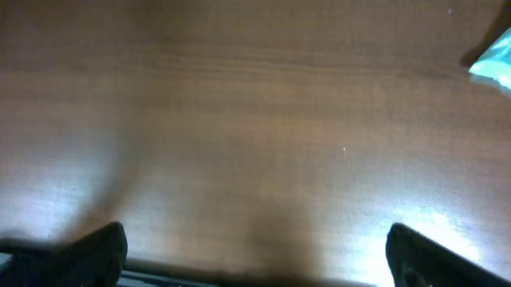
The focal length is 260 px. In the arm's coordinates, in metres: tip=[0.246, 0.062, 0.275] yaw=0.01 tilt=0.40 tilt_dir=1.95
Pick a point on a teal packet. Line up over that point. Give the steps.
Teal packet: pixel (490, 70)
Going straight down, the gripper lands at: (284, 155)
Offset right in the picture ≈ 0.253 m
Offset up in the picture ≈ 0.114 m
Picture right, in the arm's axes = (cos(yaw), sin(yaw)) = (cos(0.01), sin(0.01)) = (1.000, 0.010)
Picture up, in the arm's axes = (-sin(yaw), cos(yaw)) = (-0.010, 1.000)
Move = offset right × picture right + offset up × picture up = 0.253 × (1.000, 0.010) + 0.114 × (-0.010, 1.000) = (0.252, 0.117) m
New position = tip + move = (0.246, 0.062) + (0.252, 0.117) = (0.498, 0.179) m
Distance to move = √(0.252² + 0.117²) = 0.278 m
Lined up before the move (within 0.02 m)? 0.278 ≥ 0.02, so no
